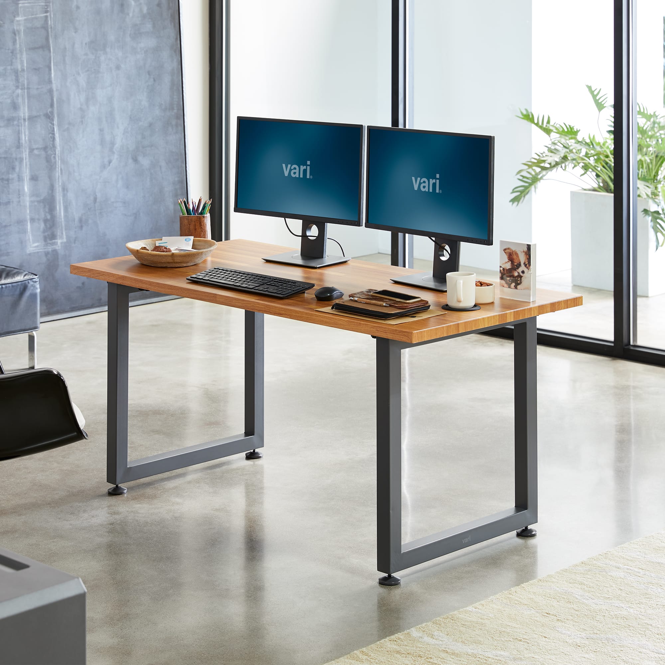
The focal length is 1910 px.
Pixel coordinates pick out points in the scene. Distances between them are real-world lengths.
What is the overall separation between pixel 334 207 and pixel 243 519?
1.14 meters

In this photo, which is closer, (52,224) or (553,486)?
(553,486)

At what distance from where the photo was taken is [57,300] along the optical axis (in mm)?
11638

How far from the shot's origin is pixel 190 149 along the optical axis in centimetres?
1284

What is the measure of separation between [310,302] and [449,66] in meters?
5.59

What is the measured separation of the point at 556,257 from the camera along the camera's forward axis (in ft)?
33.8

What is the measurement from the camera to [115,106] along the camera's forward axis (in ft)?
38.6

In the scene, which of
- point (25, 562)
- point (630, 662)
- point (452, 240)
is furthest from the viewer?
point (452, 240)

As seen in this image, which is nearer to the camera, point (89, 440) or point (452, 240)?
point (452, 240)

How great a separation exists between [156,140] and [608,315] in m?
3.52

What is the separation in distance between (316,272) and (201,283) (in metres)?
0.54

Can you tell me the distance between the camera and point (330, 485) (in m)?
6.71

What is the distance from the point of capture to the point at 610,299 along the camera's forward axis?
10086mm

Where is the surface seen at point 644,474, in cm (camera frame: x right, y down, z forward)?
(112, 51, 685)

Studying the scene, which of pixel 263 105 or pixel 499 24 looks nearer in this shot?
pixel 499 24

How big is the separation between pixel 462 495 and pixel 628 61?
11.8 feet

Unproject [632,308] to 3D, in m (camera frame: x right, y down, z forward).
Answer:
(1.55, -0.12, 9.87)

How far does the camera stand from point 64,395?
4127 mm

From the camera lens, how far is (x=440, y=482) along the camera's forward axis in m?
6.76

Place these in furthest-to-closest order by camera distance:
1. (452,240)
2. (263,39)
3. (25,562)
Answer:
1. (263,39)
2. (452,240)
3. (25,562)

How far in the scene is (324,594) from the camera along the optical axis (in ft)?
16.8

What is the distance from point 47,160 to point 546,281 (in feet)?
10.1

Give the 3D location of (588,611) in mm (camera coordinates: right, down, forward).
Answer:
(647, 705, 4822)
